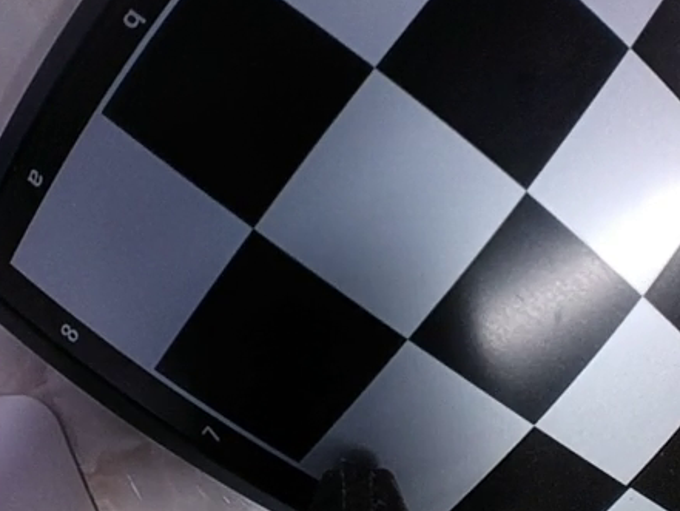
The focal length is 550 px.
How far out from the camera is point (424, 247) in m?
0.09

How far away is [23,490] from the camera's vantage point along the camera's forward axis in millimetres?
89

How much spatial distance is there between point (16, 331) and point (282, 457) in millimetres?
58

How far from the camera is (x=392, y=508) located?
79mm

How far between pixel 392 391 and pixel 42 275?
0.07m

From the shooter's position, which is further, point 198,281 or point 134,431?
point 134,431

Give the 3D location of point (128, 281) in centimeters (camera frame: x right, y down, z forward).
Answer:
(-3.7, 0.5, 9.1)

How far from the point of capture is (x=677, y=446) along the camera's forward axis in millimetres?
99

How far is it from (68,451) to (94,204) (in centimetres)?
6.4

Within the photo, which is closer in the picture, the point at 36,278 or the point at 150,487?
the point at 36,278

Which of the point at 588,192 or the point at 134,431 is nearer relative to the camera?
the point at 588,192

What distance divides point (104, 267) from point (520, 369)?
76mm

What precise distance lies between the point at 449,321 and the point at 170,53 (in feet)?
0.21

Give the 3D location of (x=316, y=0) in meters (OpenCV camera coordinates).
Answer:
(-0.004, -0.040, 0.080)

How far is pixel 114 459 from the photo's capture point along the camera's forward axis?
0.375ft

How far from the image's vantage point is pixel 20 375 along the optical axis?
0.11m

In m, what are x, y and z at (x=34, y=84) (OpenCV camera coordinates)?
(-0.055, -0.030, 0.083)

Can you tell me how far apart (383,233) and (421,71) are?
0.03m

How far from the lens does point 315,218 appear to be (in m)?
0.09

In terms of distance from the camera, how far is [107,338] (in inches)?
3.67

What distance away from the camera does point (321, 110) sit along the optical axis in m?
0.08
